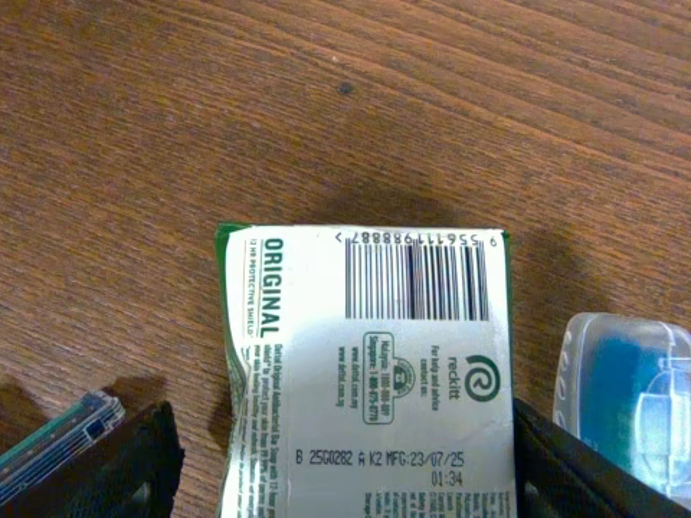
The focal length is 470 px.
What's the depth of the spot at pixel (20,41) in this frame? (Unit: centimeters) 13.1 centimeters
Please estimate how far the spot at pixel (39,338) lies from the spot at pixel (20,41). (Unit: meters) 0.085 meters
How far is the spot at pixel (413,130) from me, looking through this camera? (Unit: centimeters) 12.3 centimeters
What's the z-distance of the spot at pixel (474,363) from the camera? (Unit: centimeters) 8.4 centimeters
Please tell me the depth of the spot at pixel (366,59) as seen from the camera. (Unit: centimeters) 12.8 centimeters
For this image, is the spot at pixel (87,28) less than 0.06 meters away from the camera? No
